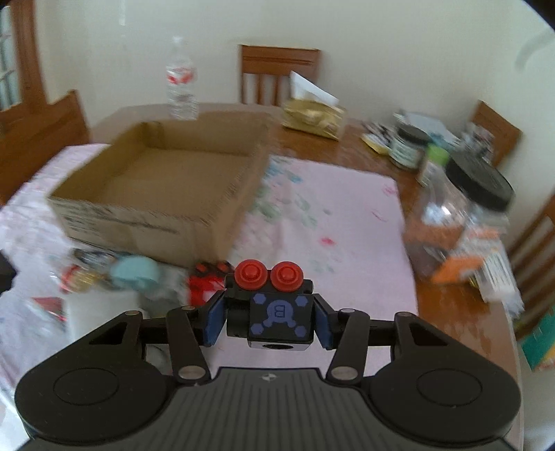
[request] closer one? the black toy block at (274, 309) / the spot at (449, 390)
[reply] spot at (449, 390)
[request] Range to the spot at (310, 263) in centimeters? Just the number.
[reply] 28.3
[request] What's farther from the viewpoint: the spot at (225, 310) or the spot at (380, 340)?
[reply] spot at (225, 310)
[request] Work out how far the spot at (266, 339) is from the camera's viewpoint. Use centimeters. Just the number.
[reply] 11.0
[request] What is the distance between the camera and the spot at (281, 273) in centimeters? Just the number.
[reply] 12.4
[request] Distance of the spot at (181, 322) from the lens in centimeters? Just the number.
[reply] 8.4
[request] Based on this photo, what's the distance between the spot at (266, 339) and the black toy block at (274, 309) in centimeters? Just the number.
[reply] 1.5
